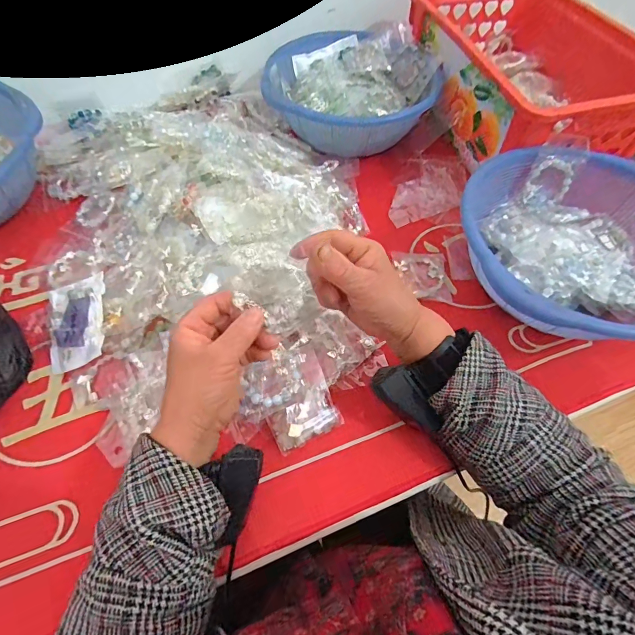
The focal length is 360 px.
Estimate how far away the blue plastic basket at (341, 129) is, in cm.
58.5
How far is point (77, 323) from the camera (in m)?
0.390
